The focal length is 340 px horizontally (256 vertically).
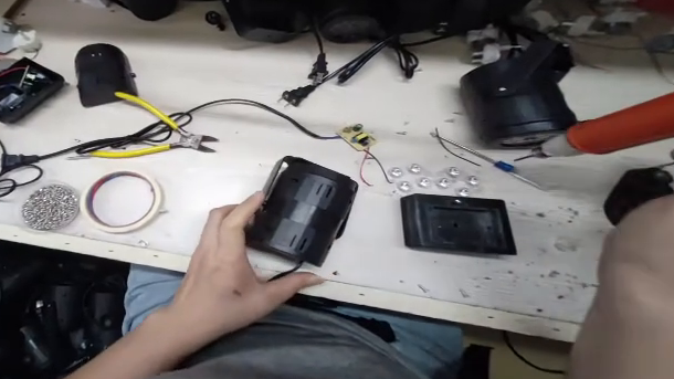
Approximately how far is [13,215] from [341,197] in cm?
35.5

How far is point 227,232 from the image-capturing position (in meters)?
0.287

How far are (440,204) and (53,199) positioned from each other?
0.407 meters

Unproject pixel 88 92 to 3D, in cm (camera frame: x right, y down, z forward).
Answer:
(-29.3, -15.2, 33.5)

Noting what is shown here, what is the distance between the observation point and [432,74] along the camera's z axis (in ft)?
1.582

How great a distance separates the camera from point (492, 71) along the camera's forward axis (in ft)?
1.346

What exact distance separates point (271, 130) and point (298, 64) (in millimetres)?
133

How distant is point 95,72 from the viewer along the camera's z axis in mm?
332

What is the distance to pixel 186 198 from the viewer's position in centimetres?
36.5

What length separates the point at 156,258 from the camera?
340mm

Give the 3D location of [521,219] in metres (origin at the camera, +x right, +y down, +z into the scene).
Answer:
(0.172, 0.033, 0.451)

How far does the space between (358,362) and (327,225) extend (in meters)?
0.138

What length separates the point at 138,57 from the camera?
0.393 metres

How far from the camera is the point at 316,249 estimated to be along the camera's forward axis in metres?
0.329

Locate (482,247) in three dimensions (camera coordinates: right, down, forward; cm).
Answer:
(12.1, 6.5, 40.2)

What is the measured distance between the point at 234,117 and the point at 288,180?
0.476 ft

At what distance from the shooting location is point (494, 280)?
1.402 feet
